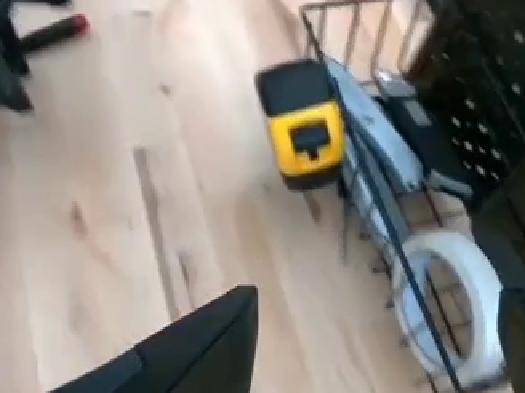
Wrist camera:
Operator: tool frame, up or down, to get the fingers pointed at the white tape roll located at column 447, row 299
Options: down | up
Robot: down
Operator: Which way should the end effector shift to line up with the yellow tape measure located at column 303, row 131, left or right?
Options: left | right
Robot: left
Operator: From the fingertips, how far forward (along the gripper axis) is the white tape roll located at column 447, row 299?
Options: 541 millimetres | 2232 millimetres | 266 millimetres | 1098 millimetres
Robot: 266 millimetres
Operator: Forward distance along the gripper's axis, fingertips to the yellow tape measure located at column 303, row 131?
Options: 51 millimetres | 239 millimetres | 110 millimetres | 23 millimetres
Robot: 239 millimetres
